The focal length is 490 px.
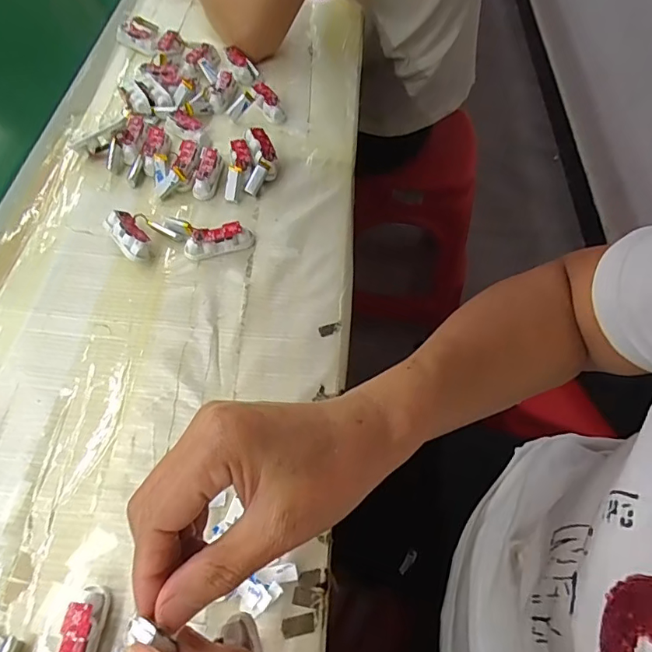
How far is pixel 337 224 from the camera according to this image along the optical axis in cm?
46.7

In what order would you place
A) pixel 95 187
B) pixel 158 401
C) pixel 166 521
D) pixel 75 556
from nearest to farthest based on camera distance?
pixel 166 521 → pixel 75 556 → pixel 158 401 → pixel 95 187

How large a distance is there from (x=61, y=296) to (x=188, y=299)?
110 millimetres

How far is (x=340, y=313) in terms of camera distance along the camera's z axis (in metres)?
0.415

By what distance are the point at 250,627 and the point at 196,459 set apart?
0.096m

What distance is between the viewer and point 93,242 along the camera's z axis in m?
0.454

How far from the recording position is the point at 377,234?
1018mm

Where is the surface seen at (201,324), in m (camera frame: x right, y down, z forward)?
(-0.104, -0.001, 0.408)

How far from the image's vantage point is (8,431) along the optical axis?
356mm

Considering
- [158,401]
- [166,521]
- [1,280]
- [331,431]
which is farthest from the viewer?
[1,280]

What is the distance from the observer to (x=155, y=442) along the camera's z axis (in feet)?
1.160

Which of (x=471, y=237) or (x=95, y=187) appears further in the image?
(x=471, y=237)

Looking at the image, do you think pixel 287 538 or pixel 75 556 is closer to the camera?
pixel 287 538

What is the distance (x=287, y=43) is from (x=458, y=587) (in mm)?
649

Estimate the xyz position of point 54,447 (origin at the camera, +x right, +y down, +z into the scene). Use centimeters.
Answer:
(-19.4, 8.7, 35.1)

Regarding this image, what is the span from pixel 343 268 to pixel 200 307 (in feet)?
0.427

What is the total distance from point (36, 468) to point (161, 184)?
0.279m

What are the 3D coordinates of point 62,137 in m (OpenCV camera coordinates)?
(-0.286, -0.205, 0.531)

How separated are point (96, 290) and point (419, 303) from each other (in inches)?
33.27

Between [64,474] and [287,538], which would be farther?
[64,474]

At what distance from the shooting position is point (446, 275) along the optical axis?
1.078 m

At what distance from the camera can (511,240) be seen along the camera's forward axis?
141.8 centimetres

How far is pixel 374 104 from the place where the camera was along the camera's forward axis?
0.798m
